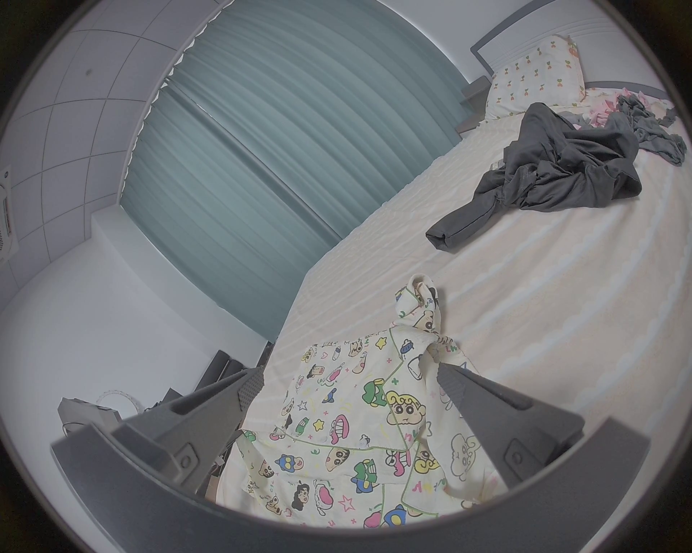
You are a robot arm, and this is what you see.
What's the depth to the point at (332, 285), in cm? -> Looks like 80.3 cm.
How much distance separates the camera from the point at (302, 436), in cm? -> About 28.4 cm.
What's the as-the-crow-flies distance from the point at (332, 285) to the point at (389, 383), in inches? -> I get 24.1 in.
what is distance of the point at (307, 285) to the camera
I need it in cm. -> That's 115.9 cm.
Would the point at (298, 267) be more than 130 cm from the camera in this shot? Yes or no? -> Yes.
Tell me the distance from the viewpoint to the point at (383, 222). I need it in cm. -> Somewhere near 86.9 cm.
